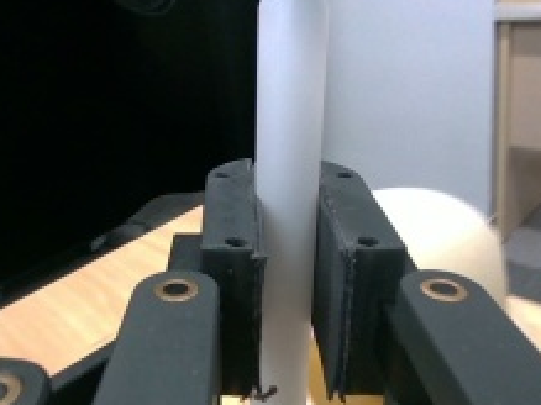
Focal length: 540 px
<question>Okay, how far behind the point at x=287, y=181 does the point at x=374, y=104 sit? (in meters) Answer in a sentence.</question>
<answer>The camera's distance to the point at x=374, y=104 is greater than its distance to the point at x=287, y=181 by 1.67 meters.</answer>
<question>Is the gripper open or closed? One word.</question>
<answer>Closed</answer>
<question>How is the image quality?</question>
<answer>The image is low resolution and slightly soft, with a blurry background and a very dark area on the left.</answer>
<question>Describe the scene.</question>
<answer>A black two-fingered gripper holds an upright, translucent white cylindrical object. Behind it are a light wooden surface, a rounded cream-colored object and a pale grey panel. The left side of the background is mostly black.</answer>
<question>Which is further off, the point at x=347, y=240 or the point at x=8, y=183? Answer in a sentence.</question>
<answer>Between the point at x=347, y=240 and the point at x=8, y=183, the one lying at greater depth is the point at x=8, y=183.</answer>
